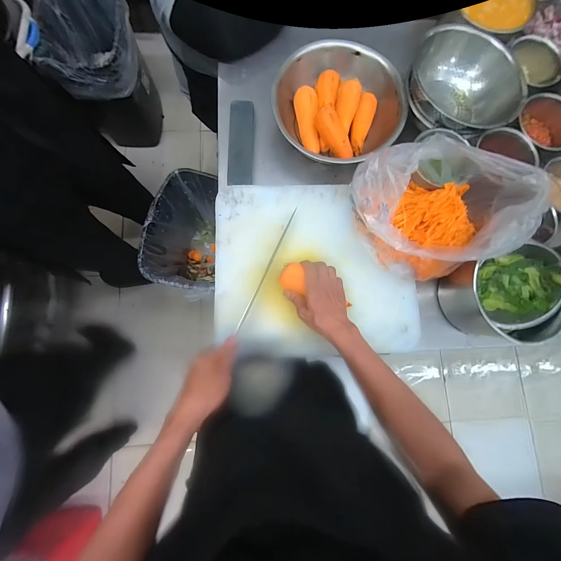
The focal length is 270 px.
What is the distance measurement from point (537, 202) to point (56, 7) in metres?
1.676

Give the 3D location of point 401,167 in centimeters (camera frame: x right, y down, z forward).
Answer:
(19.5, -18.2, 43.2)

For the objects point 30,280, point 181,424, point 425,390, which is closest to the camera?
point 181,424

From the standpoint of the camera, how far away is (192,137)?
4.737 ft

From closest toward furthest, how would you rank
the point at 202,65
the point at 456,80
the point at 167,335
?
the point at 456,80 → the point at 202,65 → the point at 167,335

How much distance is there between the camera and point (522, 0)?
1.776 ft

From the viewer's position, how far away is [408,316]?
51.2 centimetres

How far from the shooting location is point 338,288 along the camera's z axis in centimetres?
47.8

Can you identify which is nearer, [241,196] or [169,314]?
[241,196]

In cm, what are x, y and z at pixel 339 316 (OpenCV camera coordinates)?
(9.8, 6.0, 44.6)

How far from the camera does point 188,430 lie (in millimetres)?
341

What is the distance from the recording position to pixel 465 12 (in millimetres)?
558

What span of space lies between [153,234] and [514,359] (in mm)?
1691

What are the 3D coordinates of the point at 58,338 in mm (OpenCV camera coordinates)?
(-897, 235, 1083)

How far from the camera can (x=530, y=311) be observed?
0.471 m

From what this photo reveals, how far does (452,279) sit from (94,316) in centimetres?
135.0

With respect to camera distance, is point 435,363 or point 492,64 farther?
point 435,363

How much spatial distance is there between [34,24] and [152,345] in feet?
4.297

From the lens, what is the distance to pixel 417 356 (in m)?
1.289

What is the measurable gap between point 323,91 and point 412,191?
11.29 inches

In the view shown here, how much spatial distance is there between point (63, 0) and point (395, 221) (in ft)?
5.041

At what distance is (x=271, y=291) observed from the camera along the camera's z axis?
51.7cm

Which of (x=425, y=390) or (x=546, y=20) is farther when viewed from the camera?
(x=425, y=390)
